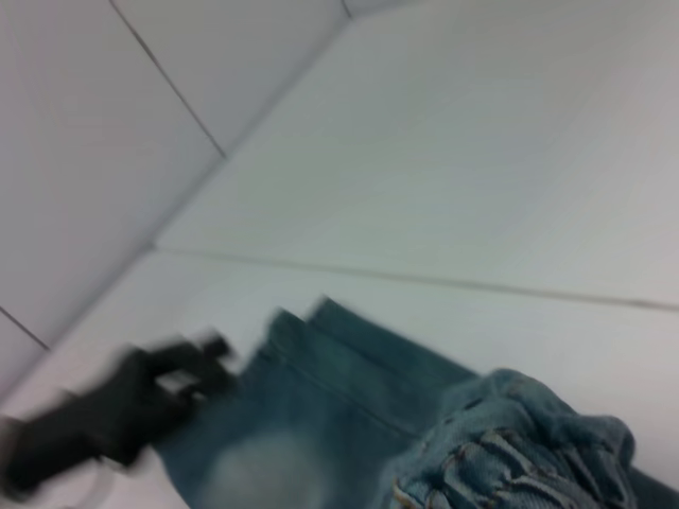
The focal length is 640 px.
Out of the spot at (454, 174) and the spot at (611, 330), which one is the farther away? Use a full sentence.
Between the spot at (454, 174) and the spot at (611, 330), the object deeper in the scene is the spot at (454, 174).

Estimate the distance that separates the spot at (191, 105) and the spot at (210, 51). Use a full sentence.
Between the spot at (191, 105) and the spot at (210, 51), the distance is 89 mm.

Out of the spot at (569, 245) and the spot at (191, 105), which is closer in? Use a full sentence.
From the camera's viewpoint, the closer of the spot at (569, 245) and the spot at (191, 105) is the spot at (569, 245).

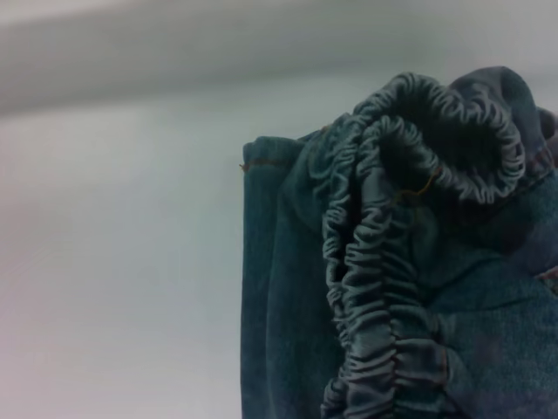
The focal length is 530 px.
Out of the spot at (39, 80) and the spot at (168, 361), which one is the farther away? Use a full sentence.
Between the spot at (39, 80) and the spot at (168, 361), the object deeper in the scene is the spot at (39, 80).

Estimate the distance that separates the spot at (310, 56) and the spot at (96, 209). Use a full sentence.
Between the spot at (310, 56) and the spot at (96, 209), the distance is 148 mm.

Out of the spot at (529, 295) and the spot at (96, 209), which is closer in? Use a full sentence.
From the camera's viewpoint, the closer of the spot at (529, 295) and the spot at (96, 209) is the spot at (529, 295).

